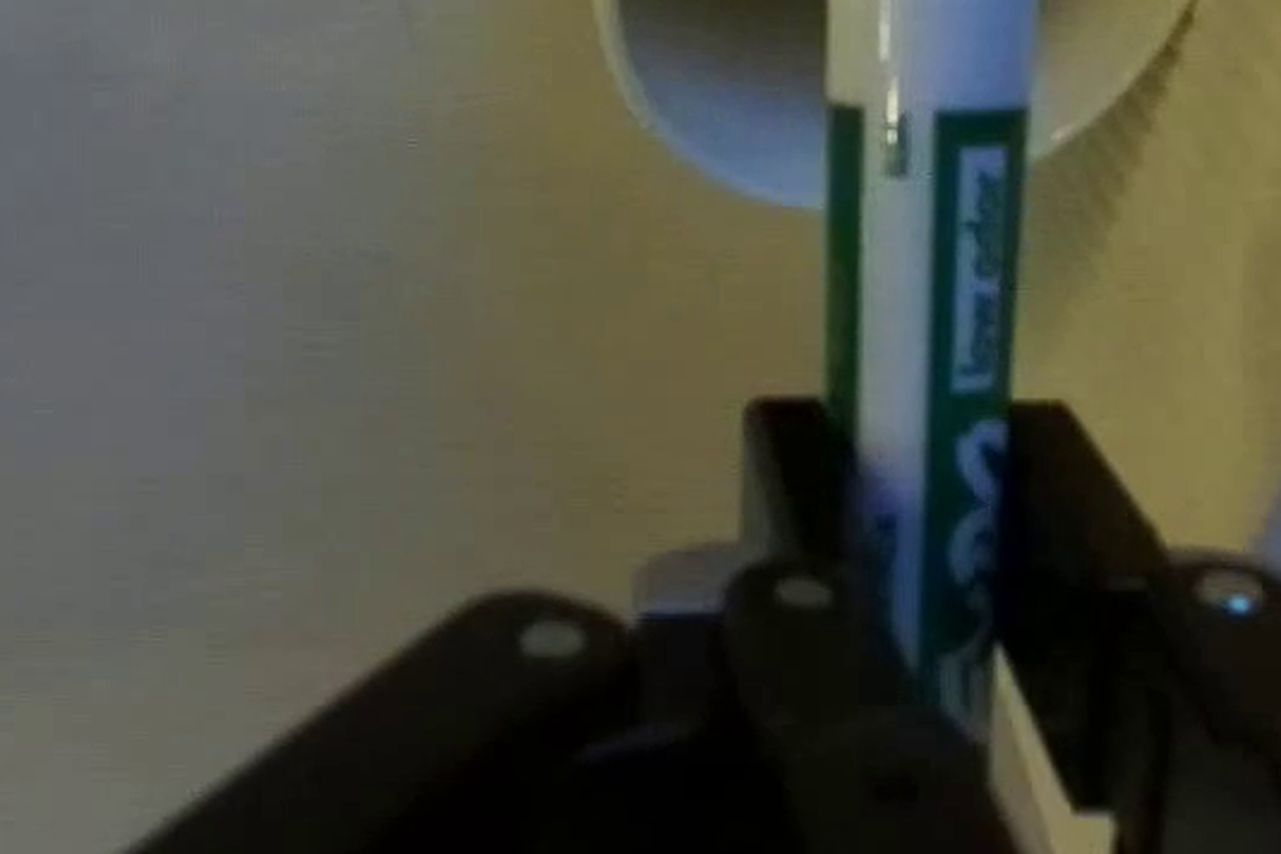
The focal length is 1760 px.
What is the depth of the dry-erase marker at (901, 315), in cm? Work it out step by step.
Actual span: about 1.7 cm
Edges: (828, 314), (1012, 318)
Span in pixels = sqrt((1012 - 828)^2 + (318 - 314)^2) = 184 px
Distance from the camera = focal length * actual span / span in pixels = 1760 * 1.7 / 184 = 16.3 cm
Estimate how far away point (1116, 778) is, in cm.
13.6
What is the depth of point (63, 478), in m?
0.411
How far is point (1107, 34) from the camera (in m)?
0.241
